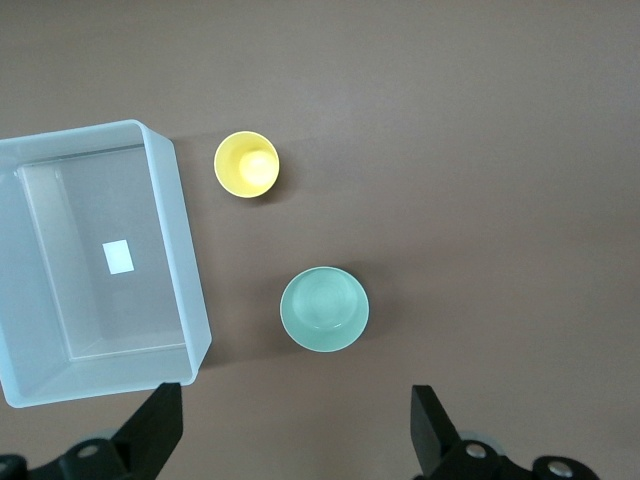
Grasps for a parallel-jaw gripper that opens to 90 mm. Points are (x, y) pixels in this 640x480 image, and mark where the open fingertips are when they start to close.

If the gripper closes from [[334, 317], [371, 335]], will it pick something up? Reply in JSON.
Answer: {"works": true}

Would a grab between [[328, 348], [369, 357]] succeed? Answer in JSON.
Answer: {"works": false, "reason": "finger_hits_object"}

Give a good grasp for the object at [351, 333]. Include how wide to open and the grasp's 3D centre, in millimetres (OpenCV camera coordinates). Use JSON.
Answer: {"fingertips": [[275, 304], [298, 304]], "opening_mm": 33, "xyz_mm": [-52, 87, 557]}

